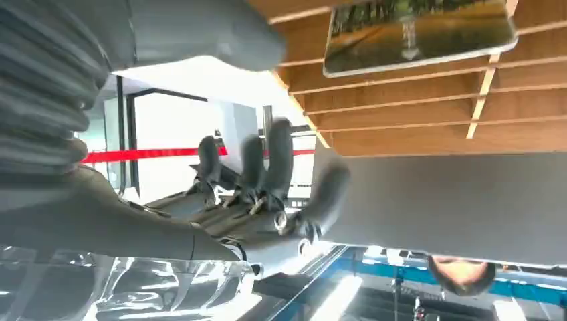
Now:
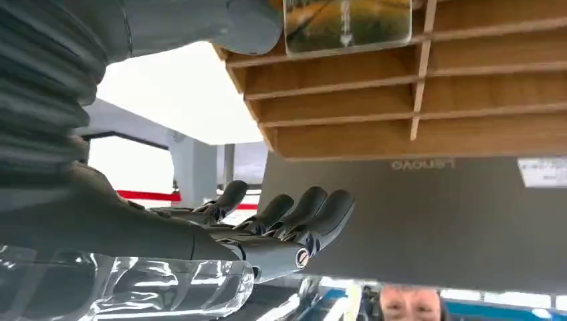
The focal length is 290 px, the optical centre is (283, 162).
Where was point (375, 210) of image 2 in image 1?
[425, 187]
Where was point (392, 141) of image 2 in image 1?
[449, 141]
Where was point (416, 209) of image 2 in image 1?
[467, 185]
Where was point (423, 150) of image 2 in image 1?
[479, 149]
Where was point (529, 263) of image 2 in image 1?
out of view
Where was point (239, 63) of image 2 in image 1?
[302, 92]
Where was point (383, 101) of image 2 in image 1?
[440, 110]
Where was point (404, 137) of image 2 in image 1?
[459, 136]
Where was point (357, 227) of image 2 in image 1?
[407, 203]
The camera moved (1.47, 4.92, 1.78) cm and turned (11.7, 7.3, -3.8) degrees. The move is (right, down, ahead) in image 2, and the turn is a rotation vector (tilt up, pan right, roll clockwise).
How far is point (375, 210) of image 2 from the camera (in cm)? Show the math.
In image 1: (425, 187)
Lens distortion: small
With the camera's turn undone = (425, 187) rotated by (-11.7, -7.3, 3.8) degrees = (383, 254)
Shift in y = 254 − 210 = 44 px
Pixels from centre = 254 − 162 = 92 px
Depth = (focal length × move down − pixels from centre × move ahead) / shift = (290 × 4.92 − 92 × 1.78) / 44 = (1426.8 − 163.76) / 44 = 1263.04 / 44 = 28.7 cm
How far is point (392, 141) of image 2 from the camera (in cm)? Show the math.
In image 1: (449, 141)
Lens distortion: small
With the camera's turn undone = (449, 141) rotated by (-11.7, -7.3, 3.8) degrees = (403, 209)
Shift in y = 209 − 141 = 68 px
Pixels from centre = 209 − 162 = 47 px
Depth = (focal length × move down − pixels from centre × move ahead) / shift = (290 × 4.92 − 47 × 1.78) / 68 = (1426.8 − 83.66) / 68 = 1343.14 / 68 = 19.8 cm
